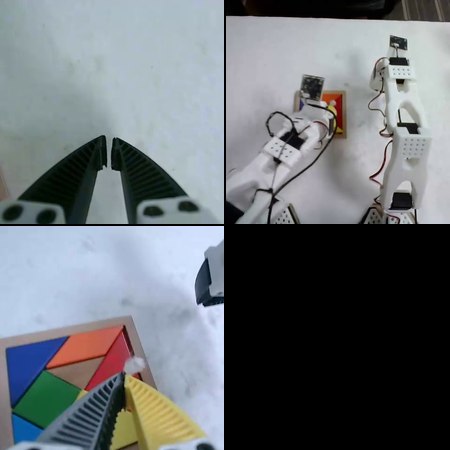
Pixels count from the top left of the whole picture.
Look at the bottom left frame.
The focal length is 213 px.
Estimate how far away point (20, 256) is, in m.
0.219
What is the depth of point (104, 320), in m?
0.199
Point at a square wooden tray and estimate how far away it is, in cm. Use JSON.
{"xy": [138, 341], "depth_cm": 19.8}
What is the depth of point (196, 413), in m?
0.188
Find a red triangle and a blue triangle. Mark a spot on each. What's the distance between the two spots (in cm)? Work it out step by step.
Red triangle: pixel (110, 363), depth: about 18.2 cm
Blue triangle: pixel (28, 361), depth: about 16.9 cm
Gap in the image plane: about 6.3 cm
Depth gap = 18.2 - 16.9 = 1.3 cm
Straight-line distance = sqrt(gap in the image plane^2 + depth gap^2) = sqrt(6.3^2 + 1.3^2) = 6.4 cm
